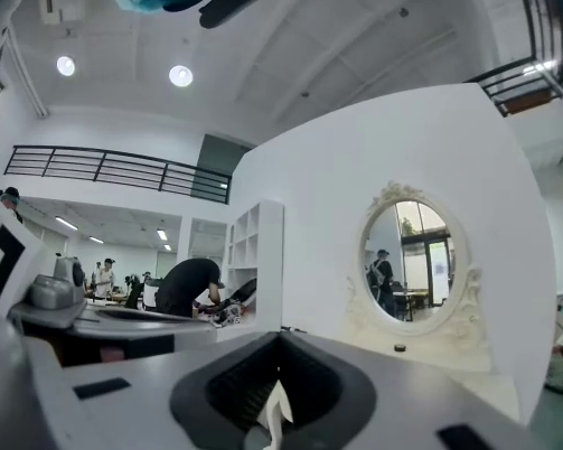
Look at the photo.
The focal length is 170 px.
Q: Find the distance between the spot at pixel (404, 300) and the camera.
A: 0.617 m.
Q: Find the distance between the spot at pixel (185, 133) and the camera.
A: 3.639 m.
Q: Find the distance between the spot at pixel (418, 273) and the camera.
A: 0.602 m.
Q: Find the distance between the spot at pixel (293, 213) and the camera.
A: 1.478 m.
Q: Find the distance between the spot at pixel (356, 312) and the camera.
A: 0.772 m.
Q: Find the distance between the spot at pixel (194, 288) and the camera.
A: 1.337 m.
